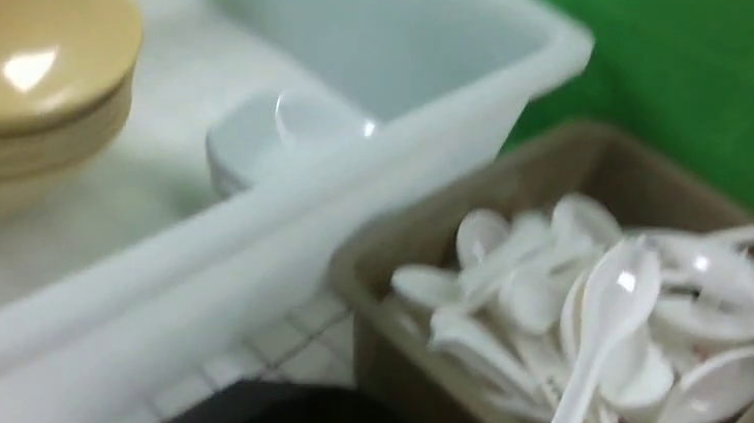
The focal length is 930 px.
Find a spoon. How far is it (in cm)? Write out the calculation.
Location: (722, 386)
Edge pixels: (692, 371), (731, 418)
Apparent size = √((731 − 692)² + (418 − 371)²) = 61 px
Actual size ≈ 3.3 cm
Depth = focal length × actual size / apparent size = 930 × 3.3 / 61 = 50.3 cm
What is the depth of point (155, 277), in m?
0.416
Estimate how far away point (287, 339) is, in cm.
59.9
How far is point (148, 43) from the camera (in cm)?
82.0
